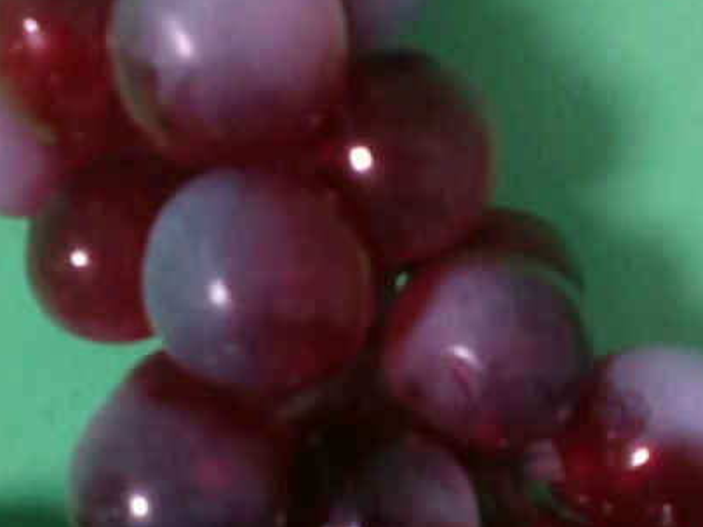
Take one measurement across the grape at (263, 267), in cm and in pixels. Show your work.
Actual span ≈ 1.7 cm
Edges: (216, 383), (299, 182)
Span in pixels = sqrt((299 - 216)^2 + (383 - 182)^2) = 217 px
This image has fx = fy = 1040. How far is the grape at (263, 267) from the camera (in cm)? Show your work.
Depth = focal length * actual span / span in pixels = 1040 * 1.7 / 217 = 8.1 cm
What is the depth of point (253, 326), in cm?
7.9
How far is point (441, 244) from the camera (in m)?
0.092
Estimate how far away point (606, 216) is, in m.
0.118
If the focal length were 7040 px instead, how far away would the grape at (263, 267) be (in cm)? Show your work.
Depth = focal length * actual span / span in pixels = 7040 * 1.7 / 217 = 55.2 cm
